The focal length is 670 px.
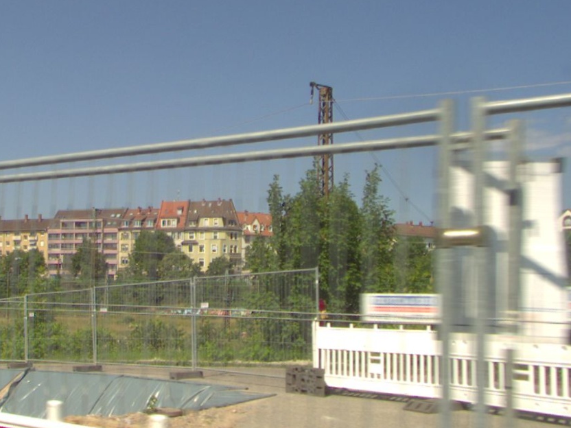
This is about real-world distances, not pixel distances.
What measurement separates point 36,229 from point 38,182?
22 centimetres

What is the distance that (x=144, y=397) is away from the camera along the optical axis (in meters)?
12.5

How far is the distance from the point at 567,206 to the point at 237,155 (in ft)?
3.61

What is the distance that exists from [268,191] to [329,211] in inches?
78.1

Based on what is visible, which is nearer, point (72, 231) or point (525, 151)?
point (525, 151)

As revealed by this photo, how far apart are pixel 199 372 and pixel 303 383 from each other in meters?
4.98

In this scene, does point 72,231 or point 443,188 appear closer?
point 443,188

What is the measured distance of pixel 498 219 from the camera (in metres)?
2.13

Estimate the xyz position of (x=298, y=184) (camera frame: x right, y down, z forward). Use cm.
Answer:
(29, -76, 1846)

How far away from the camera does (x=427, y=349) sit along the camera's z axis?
10083 millimetres

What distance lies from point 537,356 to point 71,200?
180 cm

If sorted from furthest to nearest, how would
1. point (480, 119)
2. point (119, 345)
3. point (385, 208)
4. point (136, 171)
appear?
point (119, 345) > point (385, 208) > point (136, 171) > point (480, 119)

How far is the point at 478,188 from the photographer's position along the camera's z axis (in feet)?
7.97

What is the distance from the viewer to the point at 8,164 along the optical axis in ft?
9.14

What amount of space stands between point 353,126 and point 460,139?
1.03 ft

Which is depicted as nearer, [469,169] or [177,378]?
[469,169]

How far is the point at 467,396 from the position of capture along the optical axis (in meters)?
9.55

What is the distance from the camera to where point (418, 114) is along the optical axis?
2.18m

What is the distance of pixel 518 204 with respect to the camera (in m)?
2.43

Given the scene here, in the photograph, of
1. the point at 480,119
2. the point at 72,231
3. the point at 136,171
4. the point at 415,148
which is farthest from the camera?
the point at 136,171

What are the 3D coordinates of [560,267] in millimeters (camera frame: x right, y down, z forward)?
(861, 174, 2408)

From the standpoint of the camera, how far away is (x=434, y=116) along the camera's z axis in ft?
7.16

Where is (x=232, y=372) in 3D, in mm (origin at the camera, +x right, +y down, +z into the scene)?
(-1178, 3451, 15191)
